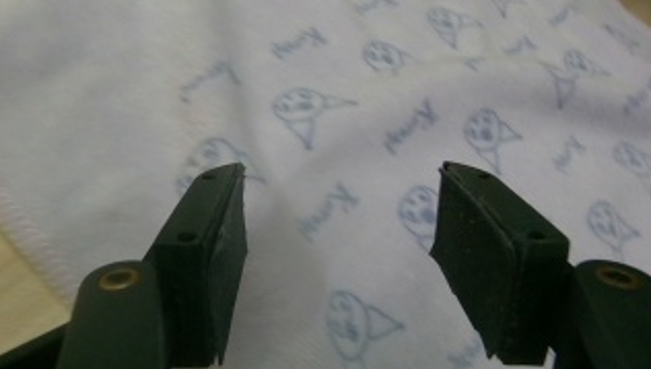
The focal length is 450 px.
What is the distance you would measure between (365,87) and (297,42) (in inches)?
1.37

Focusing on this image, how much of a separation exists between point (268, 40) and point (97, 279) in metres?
0.14

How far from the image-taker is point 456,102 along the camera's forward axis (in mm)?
201

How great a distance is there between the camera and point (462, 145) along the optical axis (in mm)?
189

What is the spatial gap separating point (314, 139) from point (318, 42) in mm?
53

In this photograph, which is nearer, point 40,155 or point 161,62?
point 40,155

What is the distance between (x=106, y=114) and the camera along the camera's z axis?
0.14m

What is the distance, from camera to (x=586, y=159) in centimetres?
21.0

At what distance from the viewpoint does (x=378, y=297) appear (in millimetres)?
142

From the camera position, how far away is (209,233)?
74mm

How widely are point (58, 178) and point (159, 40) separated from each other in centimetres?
6.7

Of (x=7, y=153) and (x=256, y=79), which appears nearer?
(x=7, y=153)

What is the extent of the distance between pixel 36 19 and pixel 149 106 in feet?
0.18

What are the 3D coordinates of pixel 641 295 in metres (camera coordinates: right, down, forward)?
(0.044, 0.015, 0.065)

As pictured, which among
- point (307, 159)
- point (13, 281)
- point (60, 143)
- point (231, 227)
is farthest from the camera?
point (307, 159)

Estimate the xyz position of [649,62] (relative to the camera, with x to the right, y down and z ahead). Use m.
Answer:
(0.192, -0.072, 0.273)

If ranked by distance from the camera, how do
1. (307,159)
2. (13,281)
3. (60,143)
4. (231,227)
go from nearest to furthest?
1. (231,227)
2. (13,281)
3. (60,143)
4. (307,159)

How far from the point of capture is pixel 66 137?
0.13 metres

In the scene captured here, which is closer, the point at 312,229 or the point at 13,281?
the point at 13,281

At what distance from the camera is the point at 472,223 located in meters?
0.09

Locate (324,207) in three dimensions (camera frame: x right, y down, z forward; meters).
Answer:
(-0.001, 0.008, 0.152)

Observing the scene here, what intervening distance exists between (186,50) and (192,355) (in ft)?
0.41

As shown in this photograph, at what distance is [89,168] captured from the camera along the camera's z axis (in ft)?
0.43
